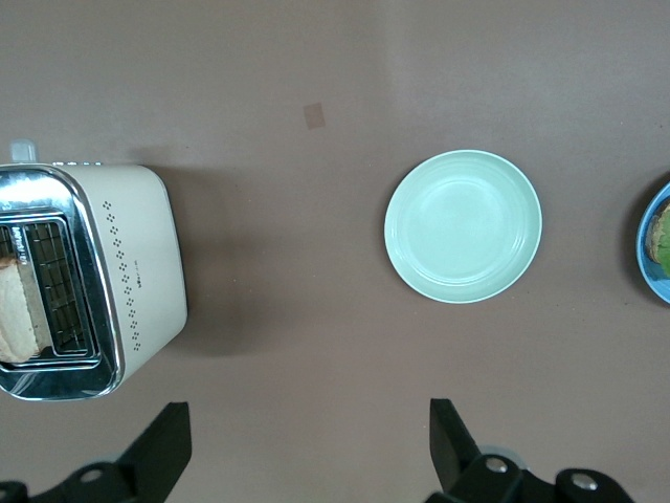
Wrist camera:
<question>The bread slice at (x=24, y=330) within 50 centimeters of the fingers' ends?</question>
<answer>yes</answer>
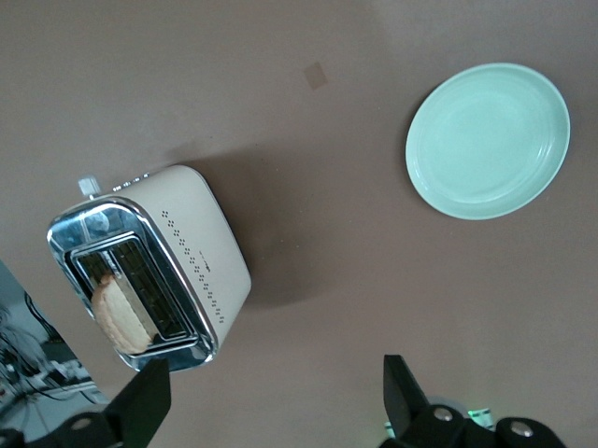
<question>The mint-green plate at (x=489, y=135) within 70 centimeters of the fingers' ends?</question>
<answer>yes</answer>
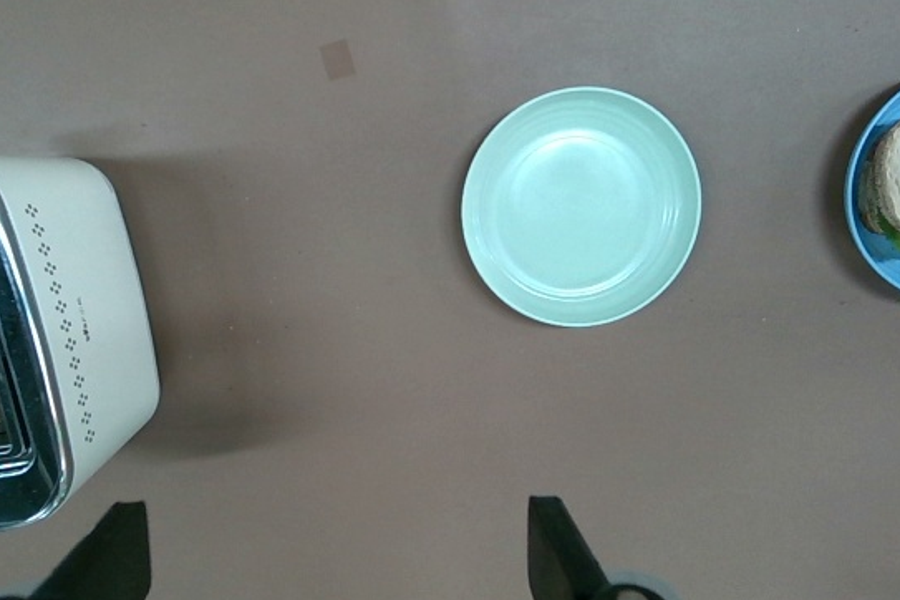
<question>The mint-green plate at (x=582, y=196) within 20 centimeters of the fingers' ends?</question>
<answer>no</answer>
